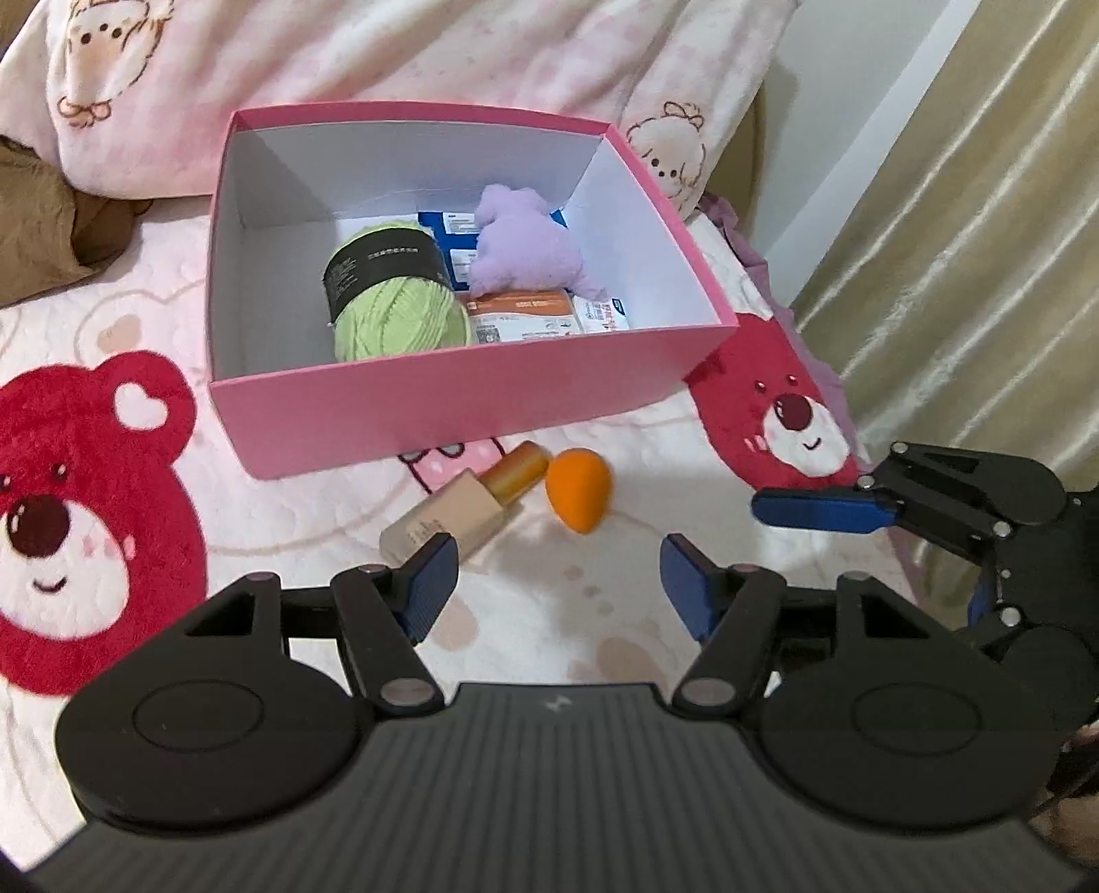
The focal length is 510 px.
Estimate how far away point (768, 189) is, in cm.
82.1
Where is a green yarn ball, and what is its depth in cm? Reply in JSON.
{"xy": [395, 302], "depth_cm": 25.6}
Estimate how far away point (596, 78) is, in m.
0.341
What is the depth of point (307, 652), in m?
0.228
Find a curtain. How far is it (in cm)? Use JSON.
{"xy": [962, 240], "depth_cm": 51.7}
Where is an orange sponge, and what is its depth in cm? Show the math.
Location: (581, 488)
Edges: (566, 527), (590, 450)
Span in the image = √((590 - 566)² + (527 - 450)²) = 81 px
Physical span ≈ 4.8 cm
Distance from the camera = focal length · physical span / span in the image = 510 · 4.8 / 81 = 30.2 cm
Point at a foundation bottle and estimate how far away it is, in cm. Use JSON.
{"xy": [452, 516], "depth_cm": 26.8}
